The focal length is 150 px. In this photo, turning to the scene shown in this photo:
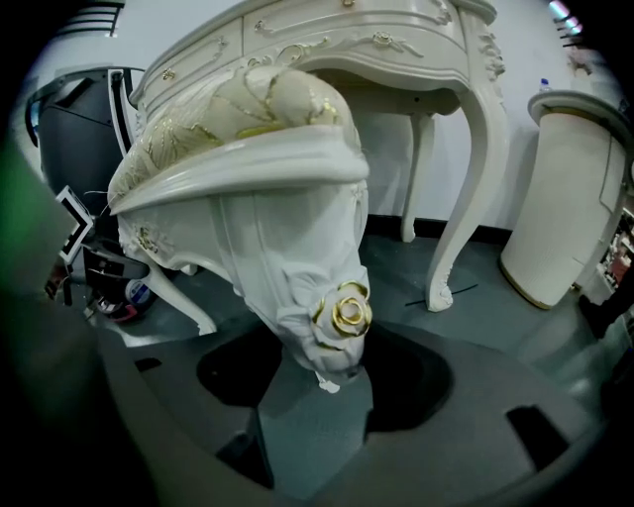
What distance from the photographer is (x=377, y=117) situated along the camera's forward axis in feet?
1.035

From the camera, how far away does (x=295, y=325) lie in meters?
0.065
